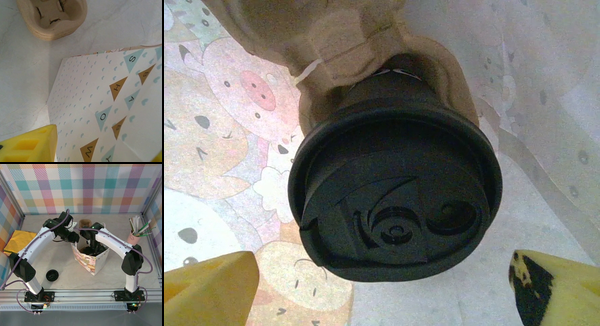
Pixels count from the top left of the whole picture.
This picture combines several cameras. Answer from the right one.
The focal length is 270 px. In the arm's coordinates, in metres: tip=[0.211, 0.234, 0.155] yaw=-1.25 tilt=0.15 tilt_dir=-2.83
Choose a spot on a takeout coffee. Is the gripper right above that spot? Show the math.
Takeout coffee: pixel (395, 197)
Spot straight below the gripper: (383, 244)
Error right in the picture ≈ 0.004 m
Error up in the picture ≈ 0.022 m
Picture right, in the arm's axes = (cos(yaw), sin(yaw)) = (cos(-1.25), sin(-1.25)) = (0.315, -0.949)
Picture up, in the arm's axes = (-sin(yaw), cos(yaw)) = (0.949, 0.315)
Move = error right * picture right + error up * picture up = 0.004 * (0.315, -0.949) + 0.022 * (0.949, 0.315) = (0.022, 0.003) m
Target = tip + move = (0.211, 0.234) + (0.022, 0.003) = (0.233, 0.237) m
Distance to move = sqrt(0.022^2 + 0.003^2) = 0.022 m
Lined up (within 0.02 m)? 0.022 >= 0.02, so no
